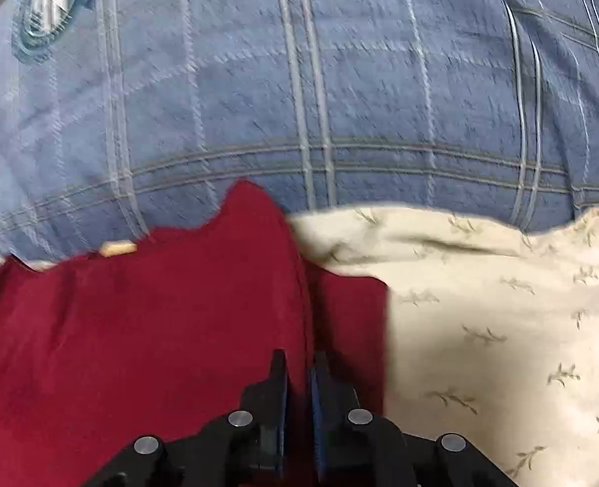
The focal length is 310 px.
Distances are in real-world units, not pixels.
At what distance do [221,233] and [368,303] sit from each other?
0.330ft

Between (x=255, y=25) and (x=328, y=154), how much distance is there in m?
0.105

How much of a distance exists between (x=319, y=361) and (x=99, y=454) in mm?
113

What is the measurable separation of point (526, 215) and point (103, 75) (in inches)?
13.93

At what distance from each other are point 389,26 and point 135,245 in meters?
0.253

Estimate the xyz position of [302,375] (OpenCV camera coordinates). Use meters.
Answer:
(0.001, 0.049, 0.107)

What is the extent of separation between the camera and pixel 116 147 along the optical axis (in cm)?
20.9

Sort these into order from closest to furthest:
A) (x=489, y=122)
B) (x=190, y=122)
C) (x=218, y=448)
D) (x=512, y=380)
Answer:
1. (x=218, y=448)
2. (x=512, y=380)
3. (x=489, y=122)
4. (x=190, y=122)

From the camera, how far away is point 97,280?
17.7cm

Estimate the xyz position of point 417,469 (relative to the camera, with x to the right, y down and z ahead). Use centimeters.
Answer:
(3.2, 5.8, 5.9)

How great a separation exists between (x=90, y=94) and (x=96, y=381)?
0.745 ft

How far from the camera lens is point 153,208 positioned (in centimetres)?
22.5

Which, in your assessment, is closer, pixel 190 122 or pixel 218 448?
pixel 218 448

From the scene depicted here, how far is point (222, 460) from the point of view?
5.6 cm

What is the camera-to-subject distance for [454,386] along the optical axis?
120mm

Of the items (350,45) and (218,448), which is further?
(350,45)

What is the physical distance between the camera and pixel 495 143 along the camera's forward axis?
0.548 feet

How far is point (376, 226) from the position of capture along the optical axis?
0.205 metres

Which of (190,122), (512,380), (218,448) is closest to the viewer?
(218,448)

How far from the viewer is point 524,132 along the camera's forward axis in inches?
6.19

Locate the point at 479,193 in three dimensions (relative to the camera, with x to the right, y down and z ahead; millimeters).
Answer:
(125, -38, 185)

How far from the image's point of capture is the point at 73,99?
0.645ft
